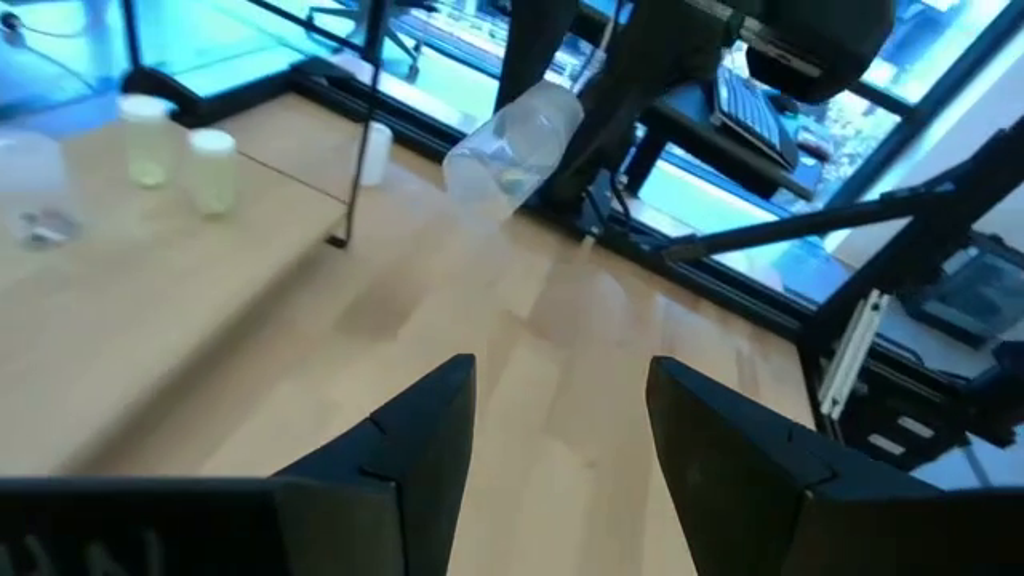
Roughly where is the white bottle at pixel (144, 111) relative to the camera, in m? Use x right, y down, z forward for the axes and give x, y, z.
(-0.251, -0.123, 0.345)
